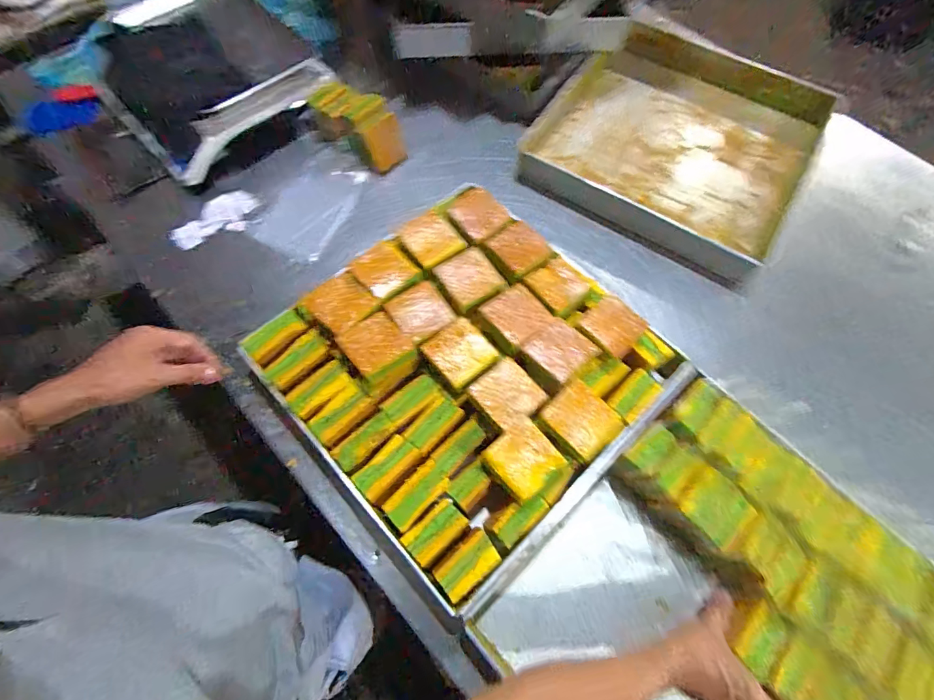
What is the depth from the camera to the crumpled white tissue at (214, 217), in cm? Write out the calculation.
Opposite edges: (169, 236), (260, 203)
True span across the line of sight ≈ 16.9 cm
Span in the image = √((260 − 169)² + (236 − 203)²) = 97 px
Focal length ≈ 420 px
Distance from the camera = focal length × true span / span in the image = 420 × 16.9 / 97 = 73.2 cm
